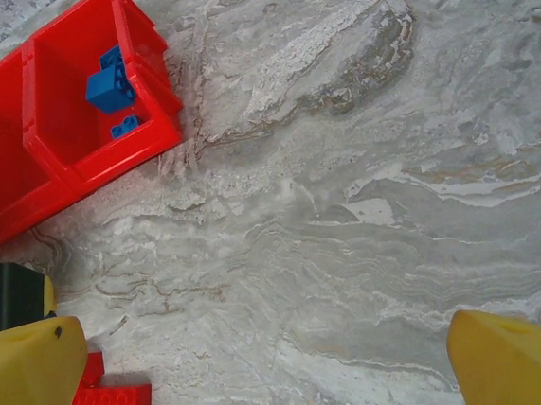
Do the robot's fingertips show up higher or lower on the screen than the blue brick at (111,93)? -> Lower.
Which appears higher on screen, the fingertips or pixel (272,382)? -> The fingertips.
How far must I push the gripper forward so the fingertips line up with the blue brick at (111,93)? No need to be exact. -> 0.32 m.
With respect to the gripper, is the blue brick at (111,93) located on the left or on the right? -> Left.
